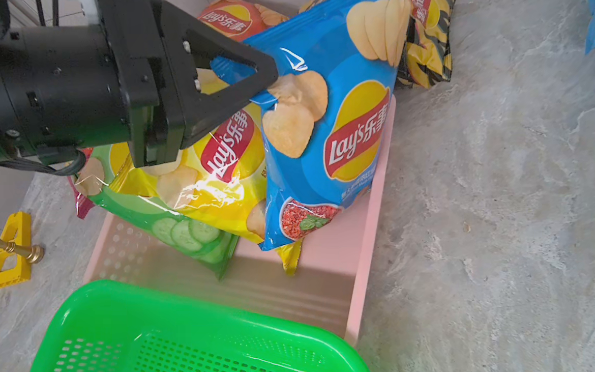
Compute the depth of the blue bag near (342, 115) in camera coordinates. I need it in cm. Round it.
28 centimetres.
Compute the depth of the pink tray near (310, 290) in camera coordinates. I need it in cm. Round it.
39 centimetres.
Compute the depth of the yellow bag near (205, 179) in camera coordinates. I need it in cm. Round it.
35 centimetres.
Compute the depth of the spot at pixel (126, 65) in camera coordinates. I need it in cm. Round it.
19 centimetres.
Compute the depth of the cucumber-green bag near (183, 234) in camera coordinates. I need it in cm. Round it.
39 centimetres.
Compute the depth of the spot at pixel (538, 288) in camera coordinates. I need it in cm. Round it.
31 centimetres.
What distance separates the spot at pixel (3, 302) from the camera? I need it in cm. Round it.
59 centimetres.
